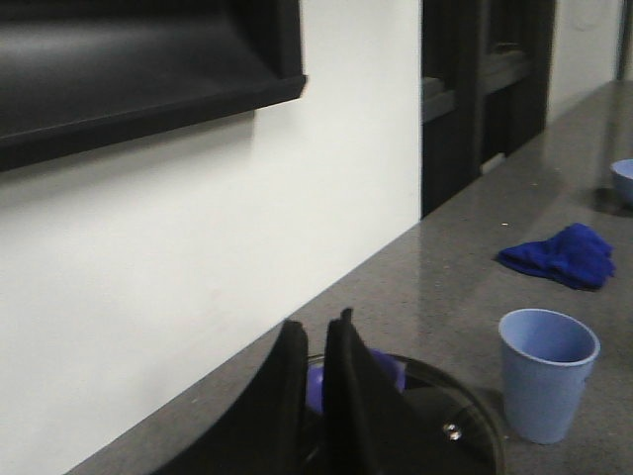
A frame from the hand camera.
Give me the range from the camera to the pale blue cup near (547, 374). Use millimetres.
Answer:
I'd estimate 422 millimetres.
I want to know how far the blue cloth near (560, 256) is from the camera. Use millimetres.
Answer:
I'd estimate 737 millimetres.
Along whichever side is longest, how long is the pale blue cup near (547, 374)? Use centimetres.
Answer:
12.3 centimetres.
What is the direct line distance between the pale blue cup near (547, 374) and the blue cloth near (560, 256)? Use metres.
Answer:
Looks like 0.364 metres.
